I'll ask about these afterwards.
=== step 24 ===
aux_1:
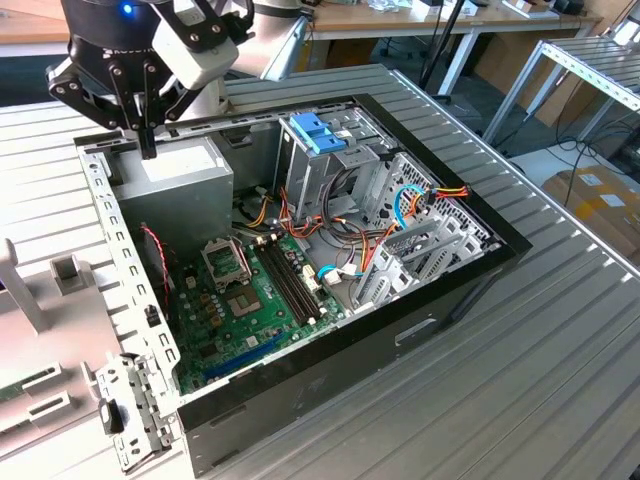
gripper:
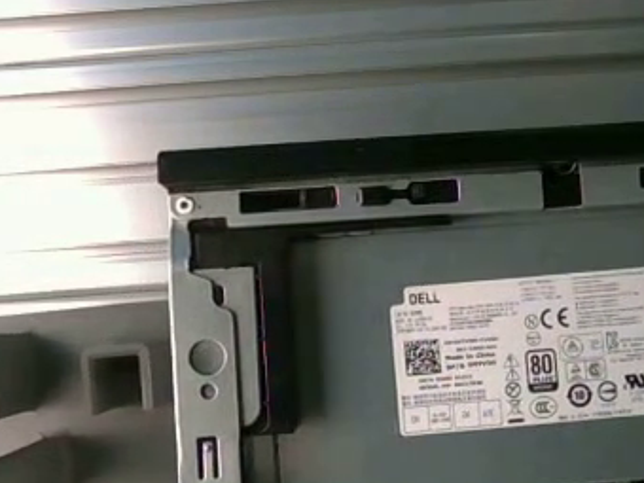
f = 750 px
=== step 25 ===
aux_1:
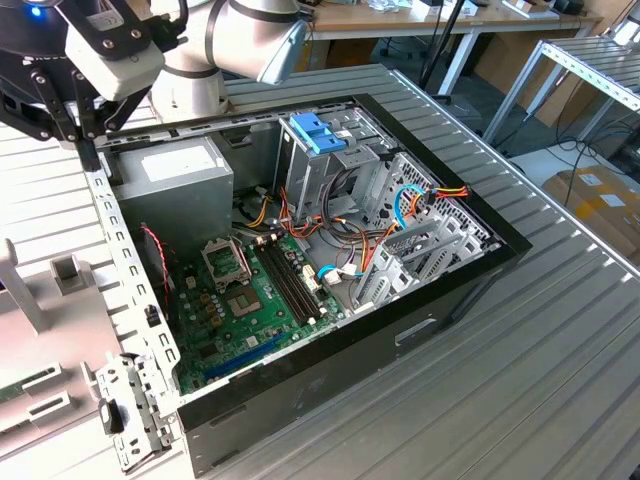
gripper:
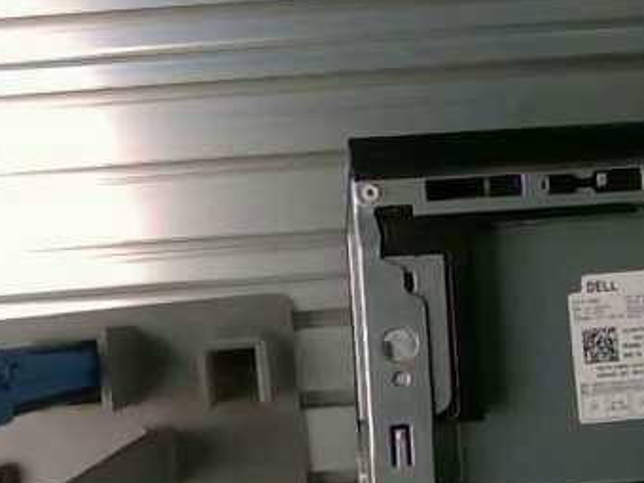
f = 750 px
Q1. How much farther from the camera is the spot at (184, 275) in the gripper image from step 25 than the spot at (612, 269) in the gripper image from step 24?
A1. 165 mm

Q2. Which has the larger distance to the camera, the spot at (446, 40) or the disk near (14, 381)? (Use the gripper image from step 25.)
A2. The spot at (446, 40)

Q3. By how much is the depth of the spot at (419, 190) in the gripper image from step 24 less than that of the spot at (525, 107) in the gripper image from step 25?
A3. 172 mm

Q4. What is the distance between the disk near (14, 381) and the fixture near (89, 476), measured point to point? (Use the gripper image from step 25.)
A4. 42 mm

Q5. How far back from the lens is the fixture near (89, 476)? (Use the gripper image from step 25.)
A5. 260 mm

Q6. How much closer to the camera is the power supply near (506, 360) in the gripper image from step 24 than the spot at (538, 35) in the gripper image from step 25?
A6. 170 mm

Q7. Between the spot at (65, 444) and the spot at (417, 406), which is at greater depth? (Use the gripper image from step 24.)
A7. The spot at (65, 444)

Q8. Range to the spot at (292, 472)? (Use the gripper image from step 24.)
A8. 211 mm

